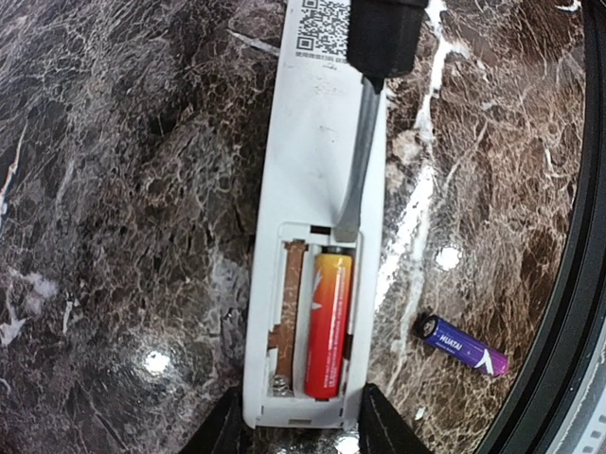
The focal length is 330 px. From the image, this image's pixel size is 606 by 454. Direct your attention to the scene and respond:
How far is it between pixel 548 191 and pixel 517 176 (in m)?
0.023

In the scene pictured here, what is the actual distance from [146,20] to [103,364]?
0.461 ft

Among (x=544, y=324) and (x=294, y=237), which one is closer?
(x=294, y=237)

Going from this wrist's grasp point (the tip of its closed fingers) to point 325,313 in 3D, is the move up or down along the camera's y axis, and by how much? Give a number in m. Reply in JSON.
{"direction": "up", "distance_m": 0.031}

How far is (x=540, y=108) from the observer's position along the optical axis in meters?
0.126

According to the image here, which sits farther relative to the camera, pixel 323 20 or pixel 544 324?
pixel 544 324

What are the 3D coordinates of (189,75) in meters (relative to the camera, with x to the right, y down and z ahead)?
(-0.040, -0.058, 0.110)

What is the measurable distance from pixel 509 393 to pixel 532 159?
0.108m

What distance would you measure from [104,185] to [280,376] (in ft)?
0.291

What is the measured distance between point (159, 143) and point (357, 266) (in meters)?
0.079

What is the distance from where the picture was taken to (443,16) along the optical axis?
125mm

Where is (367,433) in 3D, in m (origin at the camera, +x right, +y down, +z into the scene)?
(0.021, 0.059, 0.079)

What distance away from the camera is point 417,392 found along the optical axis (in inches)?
4.22

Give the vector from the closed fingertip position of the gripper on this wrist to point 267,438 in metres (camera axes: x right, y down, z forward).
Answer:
(-0.012, 0.022, 0.008)

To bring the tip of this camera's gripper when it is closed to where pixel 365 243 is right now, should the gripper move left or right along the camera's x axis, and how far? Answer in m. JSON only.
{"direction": "right", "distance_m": 0.017}

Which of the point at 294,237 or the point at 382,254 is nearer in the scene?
the point at 294,237

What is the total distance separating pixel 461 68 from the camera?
0.122 m

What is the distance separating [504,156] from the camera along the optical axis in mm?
120

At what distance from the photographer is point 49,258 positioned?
98 millimetres

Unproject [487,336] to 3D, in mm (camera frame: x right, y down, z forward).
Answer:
(79, 44, 112)

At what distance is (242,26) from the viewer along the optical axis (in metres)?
0.114

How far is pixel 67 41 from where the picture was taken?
0.106 m

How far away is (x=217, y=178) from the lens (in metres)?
0.108

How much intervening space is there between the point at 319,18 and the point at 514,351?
0.153m

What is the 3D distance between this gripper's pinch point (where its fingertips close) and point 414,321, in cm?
4.9
